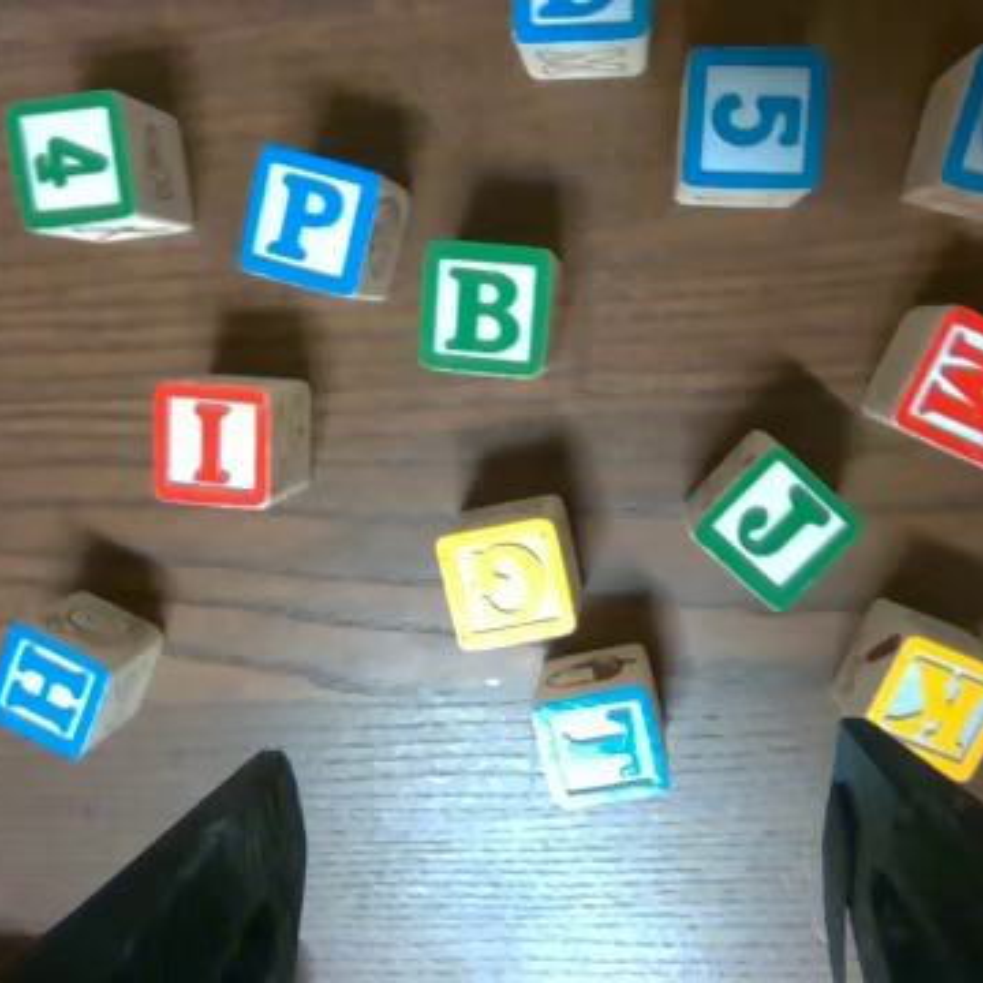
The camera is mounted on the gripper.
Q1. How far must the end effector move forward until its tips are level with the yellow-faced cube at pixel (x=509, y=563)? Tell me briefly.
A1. Something like 120 mm.

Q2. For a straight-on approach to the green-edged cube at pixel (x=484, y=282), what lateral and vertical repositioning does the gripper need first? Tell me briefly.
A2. It needs 14 mm left and 28 mm up.

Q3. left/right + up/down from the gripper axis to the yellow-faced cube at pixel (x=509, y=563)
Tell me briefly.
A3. The gripper should go 8 mm left and 37 mm down.

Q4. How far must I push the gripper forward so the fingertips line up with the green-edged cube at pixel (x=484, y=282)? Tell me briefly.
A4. I'd say 137 mm.

